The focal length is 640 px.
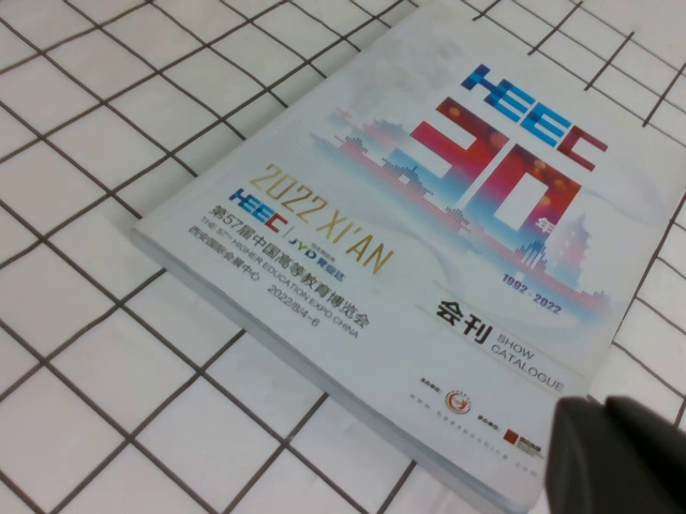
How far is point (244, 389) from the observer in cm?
28.2

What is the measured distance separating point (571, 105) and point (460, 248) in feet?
0.54

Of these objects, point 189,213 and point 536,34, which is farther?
point 536,34

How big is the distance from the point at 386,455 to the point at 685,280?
228 mm

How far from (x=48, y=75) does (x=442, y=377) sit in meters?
0.26

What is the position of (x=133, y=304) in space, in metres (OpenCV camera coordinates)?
(-0.092, 0.014, 0.291)

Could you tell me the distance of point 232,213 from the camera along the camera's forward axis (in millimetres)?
314

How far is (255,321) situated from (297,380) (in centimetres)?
3.3

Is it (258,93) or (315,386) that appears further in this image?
(258,93)

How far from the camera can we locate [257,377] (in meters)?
0.29

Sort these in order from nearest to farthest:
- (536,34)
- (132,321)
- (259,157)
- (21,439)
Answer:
(21,439) → (132,321) → (259,157) → (536,34)

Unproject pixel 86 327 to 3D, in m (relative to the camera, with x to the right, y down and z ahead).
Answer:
(-0.109, 0.023, 0.280)

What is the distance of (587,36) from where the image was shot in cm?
50.9

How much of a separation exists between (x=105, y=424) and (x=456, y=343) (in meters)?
0.16

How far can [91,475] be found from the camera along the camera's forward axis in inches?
9.77

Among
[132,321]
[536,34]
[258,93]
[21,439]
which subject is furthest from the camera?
[536,34]

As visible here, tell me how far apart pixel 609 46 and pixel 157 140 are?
0.36 metres

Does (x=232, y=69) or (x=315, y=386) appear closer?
(x=315, y=386)

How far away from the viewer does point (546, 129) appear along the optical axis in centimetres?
41.0

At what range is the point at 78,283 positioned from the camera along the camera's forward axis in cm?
29.0

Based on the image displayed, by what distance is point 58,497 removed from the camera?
0.24m

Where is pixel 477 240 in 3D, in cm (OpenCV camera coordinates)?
(7.5, -1.8, 34.4)

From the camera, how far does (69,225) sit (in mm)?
305
